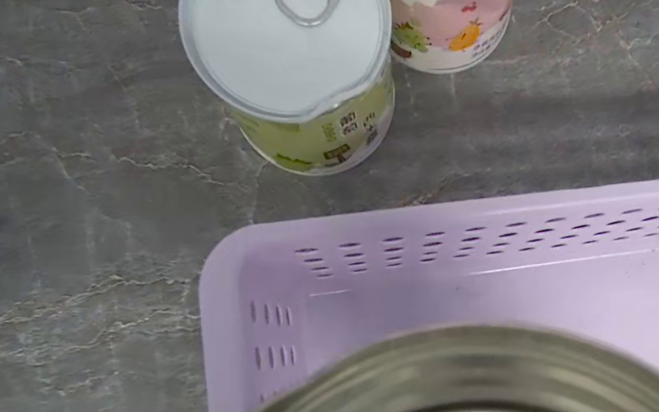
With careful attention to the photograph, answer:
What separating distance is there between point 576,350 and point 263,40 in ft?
0.592

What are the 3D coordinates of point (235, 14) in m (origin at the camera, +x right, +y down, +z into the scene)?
(-0.030, -0.062, 0.224)

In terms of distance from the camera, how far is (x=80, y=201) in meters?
0.280

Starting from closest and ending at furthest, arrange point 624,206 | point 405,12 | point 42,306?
point 624,206 < point 405,12 < point 42,306

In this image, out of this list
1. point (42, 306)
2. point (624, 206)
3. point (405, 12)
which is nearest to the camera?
point (624, 206)

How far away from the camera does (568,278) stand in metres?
0.242

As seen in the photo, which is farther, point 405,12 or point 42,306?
point 42,306

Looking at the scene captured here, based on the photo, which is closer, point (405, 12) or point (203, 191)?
point (405, 12)

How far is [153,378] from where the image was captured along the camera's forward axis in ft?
0.847

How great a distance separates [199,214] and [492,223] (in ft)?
0.454

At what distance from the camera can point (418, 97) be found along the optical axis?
274 mm

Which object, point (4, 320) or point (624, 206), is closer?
point (624, 206)

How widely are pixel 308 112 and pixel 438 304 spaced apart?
9.8 centimetres

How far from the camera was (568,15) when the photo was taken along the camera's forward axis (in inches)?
10.82

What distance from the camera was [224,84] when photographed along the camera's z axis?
21.9 cm

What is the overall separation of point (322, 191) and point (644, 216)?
0.145 meters

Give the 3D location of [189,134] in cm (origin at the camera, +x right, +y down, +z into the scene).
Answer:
(-5.9, -2.8, 28.2)

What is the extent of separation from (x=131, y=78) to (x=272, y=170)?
7.4 centimetres

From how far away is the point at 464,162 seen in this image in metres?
0.264

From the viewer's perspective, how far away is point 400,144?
10.62 inches

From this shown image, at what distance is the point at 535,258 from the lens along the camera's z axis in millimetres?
241

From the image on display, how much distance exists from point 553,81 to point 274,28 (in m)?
0.138

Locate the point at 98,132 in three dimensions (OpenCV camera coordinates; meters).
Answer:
(-0.098, -0.027, 0.287)
